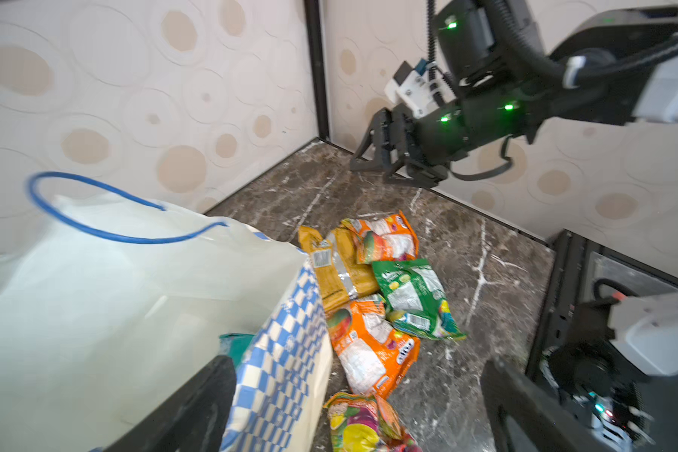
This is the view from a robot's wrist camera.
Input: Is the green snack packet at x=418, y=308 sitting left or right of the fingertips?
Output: Right
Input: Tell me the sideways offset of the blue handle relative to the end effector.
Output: 29.2 cm left
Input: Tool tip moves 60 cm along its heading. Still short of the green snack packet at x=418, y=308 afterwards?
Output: Nope
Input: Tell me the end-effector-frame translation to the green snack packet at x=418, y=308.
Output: 10.4 cm right, 23.4 cm down, 27.2 cm forward
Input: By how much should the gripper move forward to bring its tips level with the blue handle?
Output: 17.1 cm
